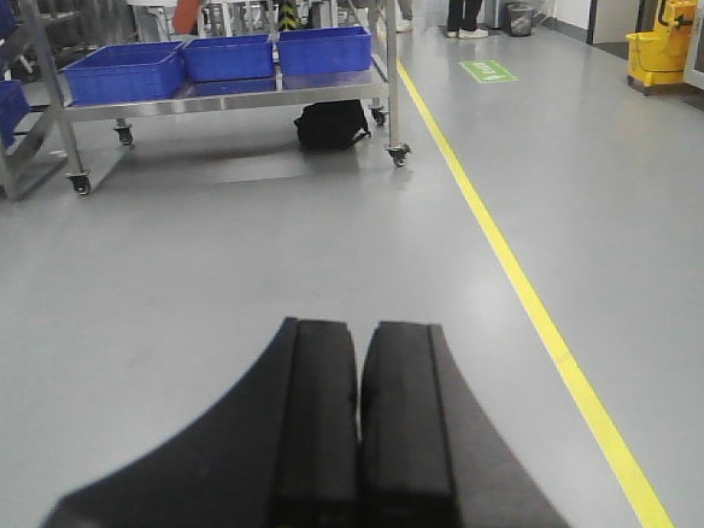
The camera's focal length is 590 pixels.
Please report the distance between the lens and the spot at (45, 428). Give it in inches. 54.8
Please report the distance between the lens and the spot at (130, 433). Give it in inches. 53.6
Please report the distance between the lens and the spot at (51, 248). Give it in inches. 86.4
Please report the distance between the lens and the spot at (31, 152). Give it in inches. 109.4
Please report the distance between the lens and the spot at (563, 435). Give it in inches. 50.5
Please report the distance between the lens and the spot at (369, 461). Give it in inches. 3.3
